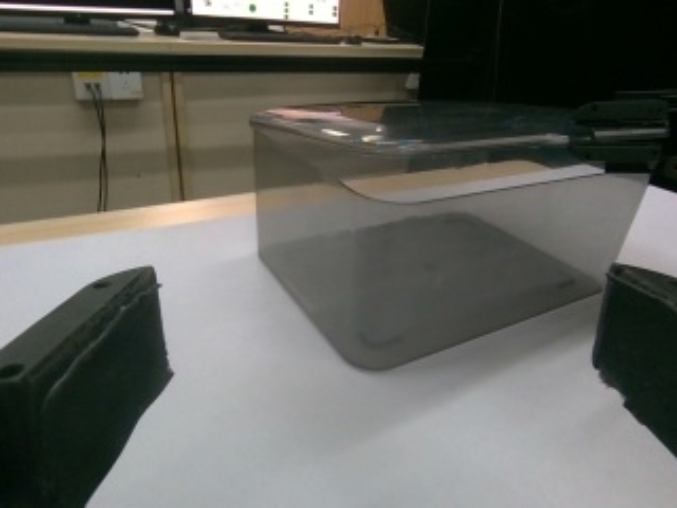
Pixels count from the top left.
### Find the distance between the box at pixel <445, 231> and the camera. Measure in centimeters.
Around 22.1cm

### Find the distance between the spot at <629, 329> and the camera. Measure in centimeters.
Around 8.4cm

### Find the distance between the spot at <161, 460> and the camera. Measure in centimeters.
Around 19.3cm

